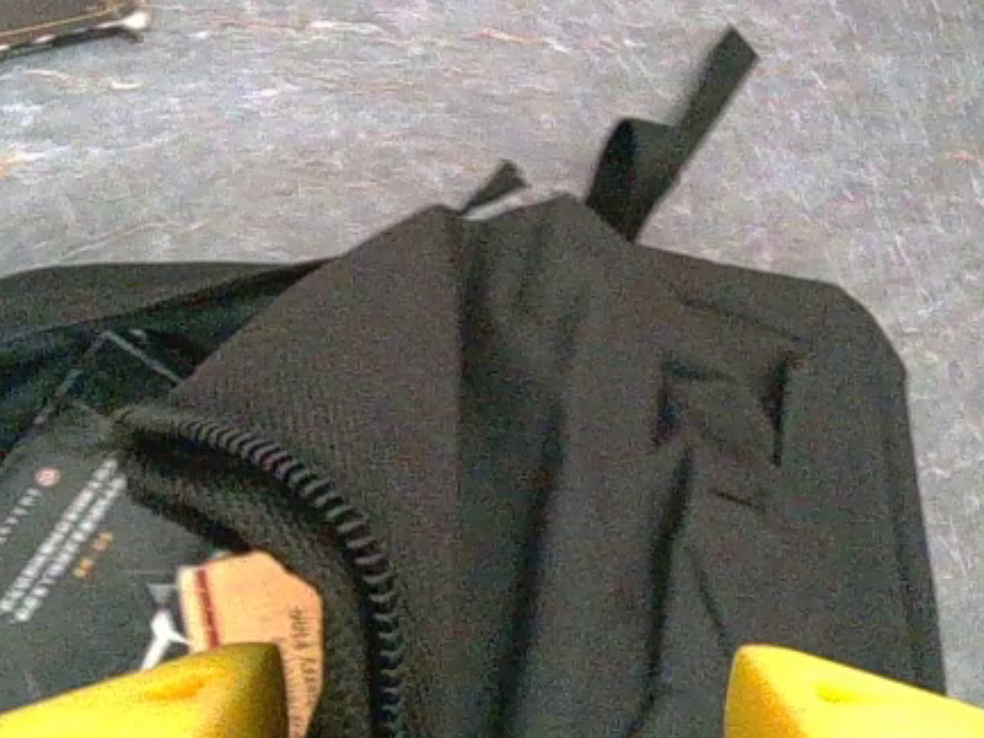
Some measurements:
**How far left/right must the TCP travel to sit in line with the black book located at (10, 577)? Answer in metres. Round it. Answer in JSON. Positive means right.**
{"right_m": -0.17}

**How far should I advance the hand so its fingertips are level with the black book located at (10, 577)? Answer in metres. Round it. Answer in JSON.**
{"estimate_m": 0.17}

